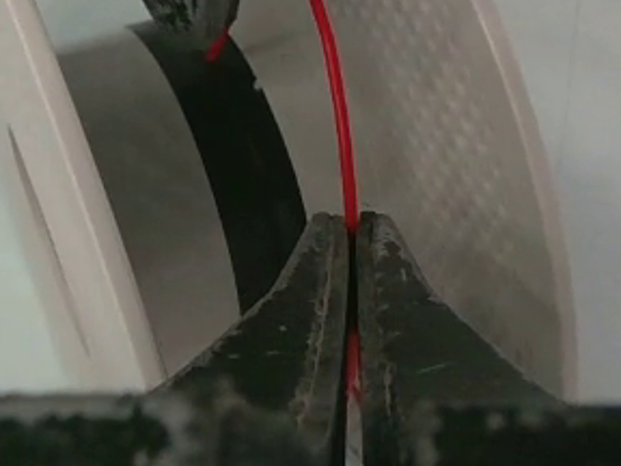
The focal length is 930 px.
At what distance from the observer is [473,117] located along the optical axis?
0.474ft

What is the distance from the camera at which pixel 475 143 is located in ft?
0.480

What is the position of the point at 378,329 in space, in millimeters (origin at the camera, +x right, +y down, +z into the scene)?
(7, 10, 97)

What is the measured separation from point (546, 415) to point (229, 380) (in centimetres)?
5.2

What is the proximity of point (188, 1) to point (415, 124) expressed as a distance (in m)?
0.045

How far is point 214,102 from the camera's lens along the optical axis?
0.601 feet

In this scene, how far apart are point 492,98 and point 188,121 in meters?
0.067

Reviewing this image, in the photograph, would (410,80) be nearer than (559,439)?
No

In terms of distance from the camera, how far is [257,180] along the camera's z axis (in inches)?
7.19

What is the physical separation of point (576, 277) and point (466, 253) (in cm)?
21.3

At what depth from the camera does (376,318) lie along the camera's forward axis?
3.92 inches

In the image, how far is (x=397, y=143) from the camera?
167 millimetres

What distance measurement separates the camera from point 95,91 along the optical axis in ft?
0.581

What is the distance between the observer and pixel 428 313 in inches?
3.97

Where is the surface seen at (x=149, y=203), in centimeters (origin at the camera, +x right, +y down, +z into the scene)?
(-3.0, -0.6, 17.7)

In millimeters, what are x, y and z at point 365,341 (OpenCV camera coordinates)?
(6, 11, 96)

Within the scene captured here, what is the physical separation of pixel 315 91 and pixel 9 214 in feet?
0.511

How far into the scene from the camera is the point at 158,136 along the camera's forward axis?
17.9 centimetres

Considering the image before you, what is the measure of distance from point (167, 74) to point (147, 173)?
2.1cm
